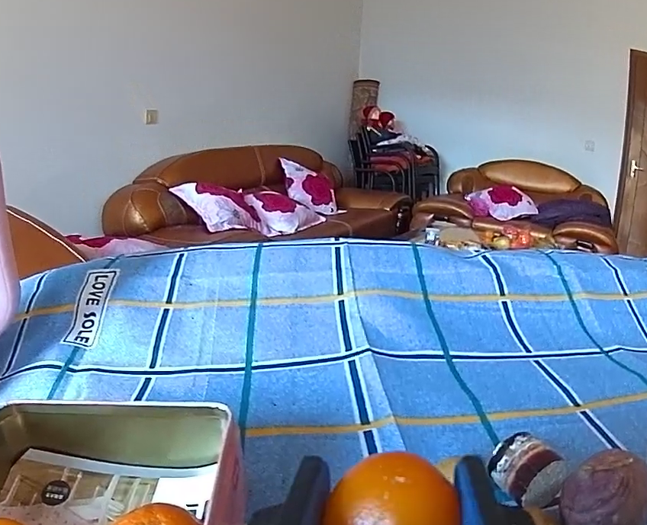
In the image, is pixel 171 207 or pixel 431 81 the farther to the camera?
pixel 431 81

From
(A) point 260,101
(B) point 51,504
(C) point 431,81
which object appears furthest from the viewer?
(C) point 431,81

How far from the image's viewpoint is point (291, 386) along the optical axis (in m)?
0.32

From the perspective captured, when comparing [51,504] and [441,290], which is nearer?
[51,504]

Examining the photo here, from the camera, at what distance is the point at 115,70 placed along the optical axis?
232.8 centimetres

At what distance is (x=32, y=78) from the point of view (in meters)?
1.89

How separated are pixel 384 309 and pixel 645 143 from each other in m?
4.21

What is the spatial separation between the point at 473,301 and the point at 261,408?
0.23 m

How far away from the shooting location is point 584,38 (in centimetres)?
342.6

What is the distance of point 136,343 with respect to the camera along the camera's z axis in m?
0.36

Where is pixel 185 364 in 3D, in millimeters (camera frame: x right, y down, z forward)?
(-109, 75, 347)

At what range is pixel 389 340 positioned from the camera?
362mm

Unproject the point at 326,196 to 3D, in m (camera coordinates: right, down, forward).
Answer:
(0.012, -0.453, 3.207)

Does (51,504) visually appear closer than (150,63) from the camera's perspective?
Yes

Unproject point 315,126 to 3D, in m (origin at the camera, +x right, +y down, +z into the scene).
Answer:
(-0.095, -1.214, 4.050)

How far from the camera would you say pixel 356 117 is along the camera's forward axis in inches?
172.20

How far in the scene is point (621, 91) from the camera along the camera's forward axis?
3370 millimetres

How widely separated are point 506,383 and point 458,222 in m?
3.07

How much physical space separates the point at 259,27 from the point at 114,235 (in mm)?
1950

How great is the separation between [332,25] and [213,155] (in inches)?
81.53

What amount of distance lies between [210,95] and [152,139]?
1.853ft

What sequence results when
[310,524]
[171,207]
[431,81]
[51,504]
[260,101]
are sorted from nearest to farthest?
[310,524], [51,504], [171,207], [260,101], [431,81]

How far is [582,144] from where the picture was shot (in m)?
3.64
